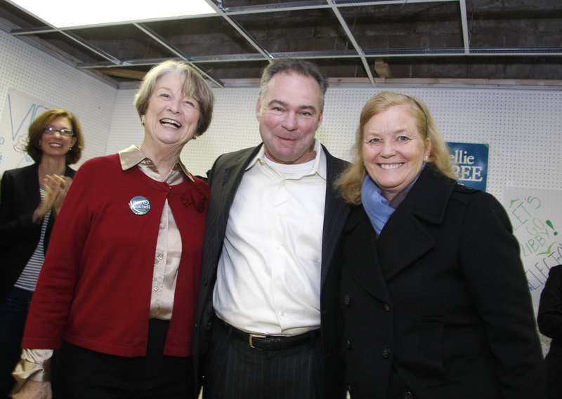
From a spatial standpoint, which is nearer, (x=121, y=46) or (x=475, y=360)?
(x=475, y=360)

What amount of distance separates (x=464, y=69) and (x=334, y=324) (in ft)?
11.3

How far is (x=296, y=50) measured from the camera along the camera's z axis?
4465mm

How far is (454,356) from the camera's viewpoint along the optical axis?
1.23 m

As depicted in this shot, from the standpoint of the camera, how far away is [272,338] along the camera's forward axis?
5.40ft

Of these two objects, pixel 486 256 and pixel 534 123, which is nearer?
pixel 486 256

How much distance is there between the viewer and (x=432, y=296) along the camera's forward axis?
49.7 inches

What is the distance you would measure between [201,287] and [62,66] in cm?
388

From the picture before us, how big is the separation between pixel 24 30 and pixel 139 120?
4.74ft

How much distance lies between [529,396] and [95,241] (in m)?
1.45

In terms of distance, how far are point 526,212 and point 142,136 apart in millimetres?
4157

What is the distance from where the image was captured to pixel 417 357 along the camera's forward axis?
4.07 ft

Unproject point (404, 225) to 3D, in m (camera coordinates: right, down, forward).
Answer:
(0.41, 0.09, 1.38)

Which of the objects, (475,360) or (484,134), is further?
(484,134)

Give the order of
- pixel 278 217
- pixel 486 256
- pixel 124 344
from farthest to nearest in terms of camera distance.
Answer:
pixel 278 217 → pixel 124 344 → pixel 486 256

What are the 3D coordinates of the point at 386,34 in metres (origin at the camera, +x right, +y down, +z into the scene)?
(1.07, -1.68, 4.16)

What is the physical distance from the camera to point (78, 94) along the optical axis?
4.64 metres

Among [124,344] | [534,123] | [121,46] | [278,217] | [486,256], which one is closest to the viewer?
[486,256]

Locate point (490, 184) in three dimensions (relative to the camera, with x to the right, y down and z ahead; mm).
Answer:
(1921, -142, 3750)

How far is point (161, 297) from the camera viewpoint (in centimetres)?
152

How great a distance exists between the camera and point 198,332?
1.60m

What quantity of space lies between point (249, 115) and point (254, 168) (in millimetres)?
2714

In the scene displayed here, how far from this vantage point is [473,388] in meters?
1.20
